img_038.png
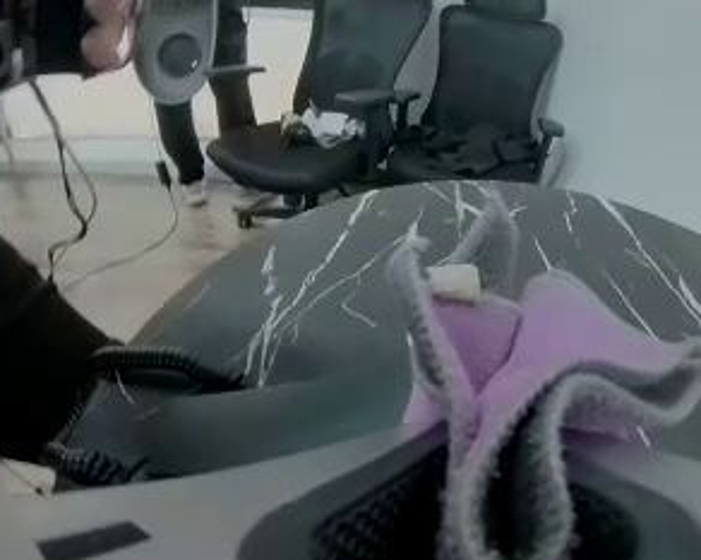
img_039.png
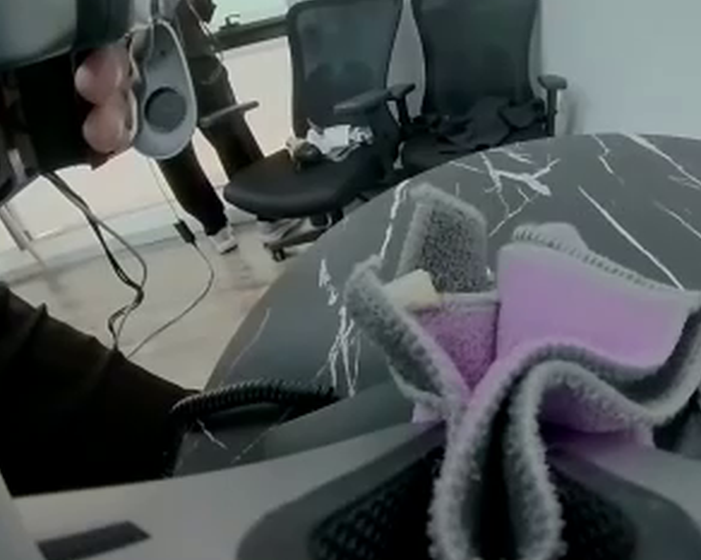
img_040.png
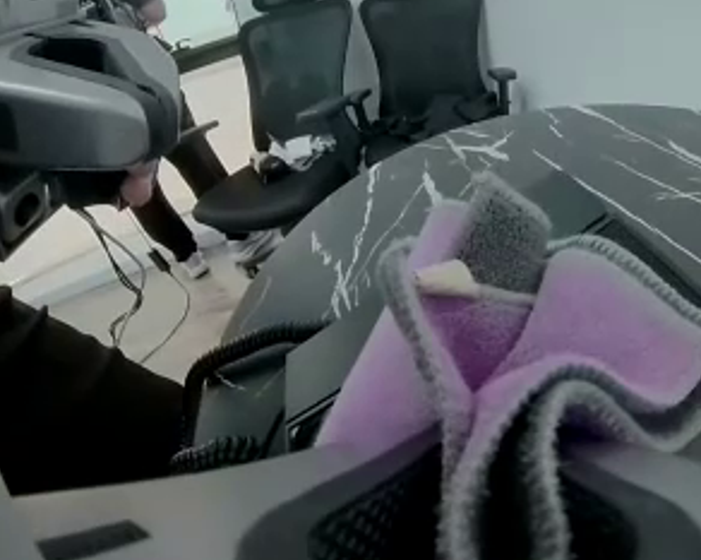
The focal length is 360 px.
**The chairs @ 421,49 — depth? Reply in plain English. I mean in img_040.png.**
131 cm or so.

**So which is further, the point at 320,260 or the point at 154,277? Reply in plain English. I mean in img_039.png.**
The point at 154,277 is the farther one.

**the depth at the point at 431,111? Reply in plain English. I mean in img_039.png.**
Around 137 cm.

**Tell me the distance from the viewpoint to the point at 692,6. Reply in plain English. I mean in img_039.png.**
40 cm.

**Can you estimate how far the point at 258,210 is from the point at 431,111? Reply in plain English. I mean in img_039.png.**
I'd say 78 cm.

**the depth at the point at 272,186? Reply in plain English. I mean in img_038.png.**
Roughly 113 cm from the viewpoint.

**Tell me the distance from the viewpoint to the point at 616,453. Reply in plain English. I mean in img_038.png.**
Approximately 6 cm.

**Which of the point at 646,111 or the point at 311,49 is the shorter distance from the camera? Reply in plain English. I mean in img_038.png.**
The point at 646,111 is nearer the lens.

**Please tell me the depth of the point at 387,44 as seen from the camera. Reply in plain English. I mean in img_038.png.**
The point at 387,44 sits about 120 cm away.

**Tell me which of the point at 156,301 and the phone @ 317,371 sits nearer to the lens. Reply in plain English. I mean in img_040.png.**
The phone @ 317,371 is nearer.

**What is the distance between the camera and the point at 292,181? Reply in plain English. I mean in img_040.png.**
124 cm, roughly.

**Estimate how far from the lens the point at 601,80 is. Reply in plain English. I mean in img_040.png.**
About 71 cm from the camera.

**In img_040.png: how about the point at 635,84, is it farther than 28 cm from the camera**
Yes.

